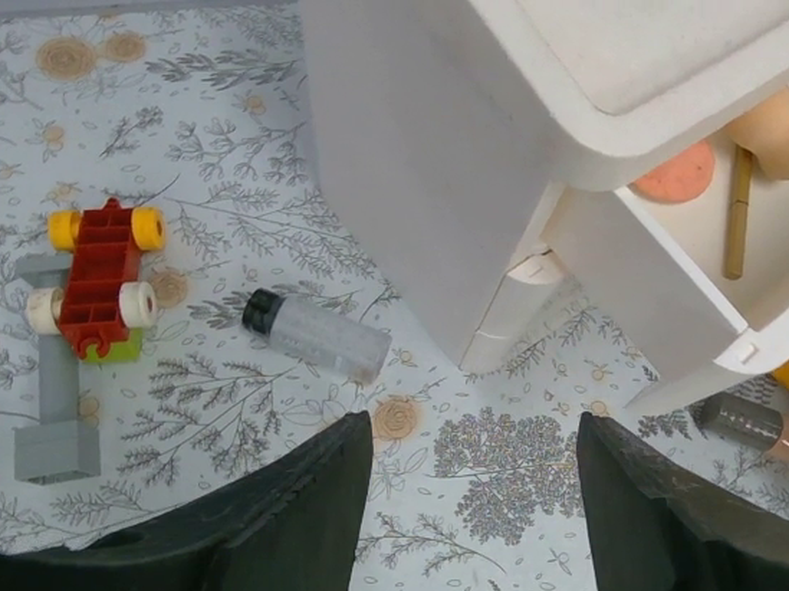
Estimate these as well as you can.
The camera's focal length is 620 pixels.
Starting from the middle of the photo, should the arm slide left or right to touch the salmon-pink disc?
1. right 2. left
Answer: 1.
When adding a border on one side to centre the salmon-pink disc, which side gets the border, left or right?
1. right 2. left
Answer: 1.
